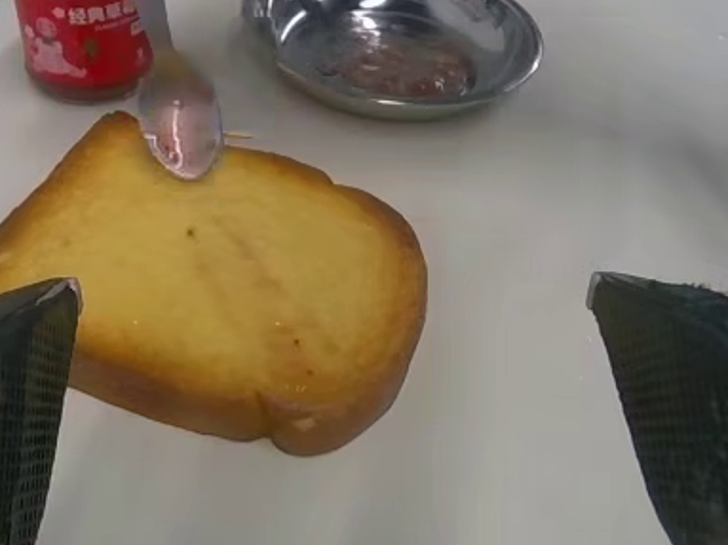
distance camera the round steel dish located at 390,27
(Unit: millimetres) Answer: 384
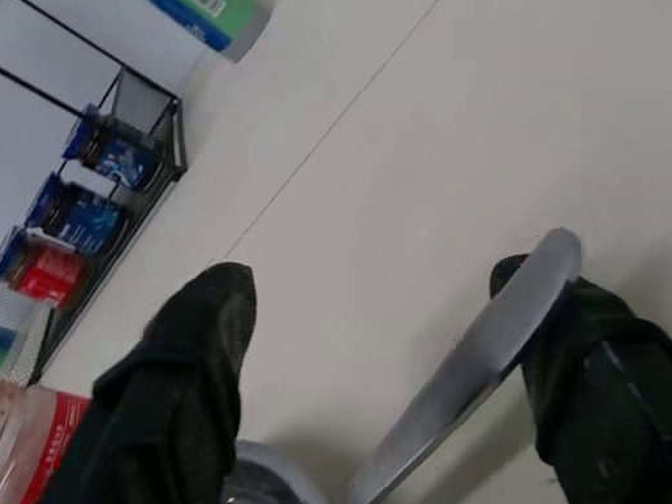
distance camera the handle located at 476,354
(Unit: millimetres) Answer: 79
